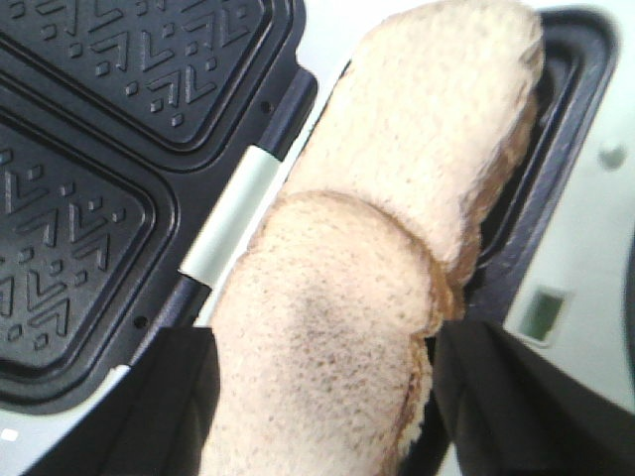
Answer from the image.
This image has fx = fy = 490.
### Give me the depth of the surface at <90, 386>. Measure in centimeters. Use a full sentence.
The surface at <90, 386> has a depth from the camera of 22.8 cm.

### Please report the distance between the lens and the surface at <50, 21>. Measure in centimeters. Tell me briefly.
The depth at the surface at <50, 21> is 20.4 cm.

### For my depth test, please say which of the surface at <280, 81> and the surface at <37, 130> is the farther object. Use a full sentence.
Of the surface at <280, 81> and the surface at <37, 130>, the camera is farther from the surface at <280, 81>.

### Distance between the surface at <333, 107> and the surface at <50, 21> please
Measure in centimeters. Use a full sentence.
distance from the surface at <333, 107> to the surface at <50, 21> is roughly 12.6 cm

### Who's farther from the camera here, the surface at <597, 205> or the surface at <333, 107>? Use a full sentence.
Of the surface at <597, 205> and the surface at <333, 107>, the more remote from the camera is the surface at <333, 107>.

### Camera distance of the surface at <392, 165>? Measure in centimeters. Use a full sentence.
The surface at <392, 165> lies at roughly 19.4 cm from the camera.

